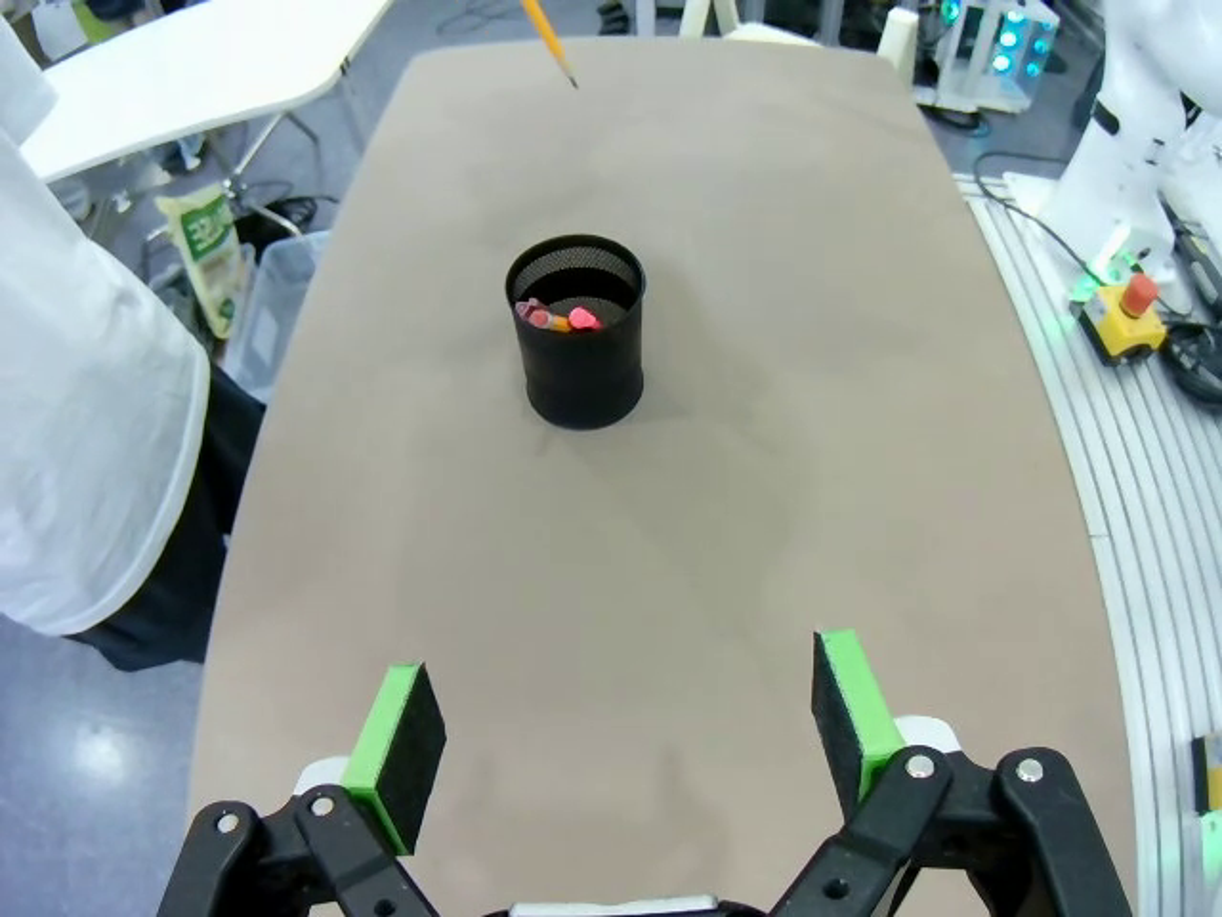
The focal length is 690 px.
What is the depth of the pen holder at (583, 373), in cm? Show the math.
True size ~ 12.5 cm
Edge pixels: (575, 235), (575, 428)
Size in the image = 428 - 235 = 193 px
Depth = focal length * true size / size in the image = 690 * 12.5 / 193 = 44.7 cm
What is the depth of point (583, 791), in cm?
35.4
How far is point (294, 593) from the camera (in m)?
0.41
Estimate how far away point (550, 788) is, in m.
0.35
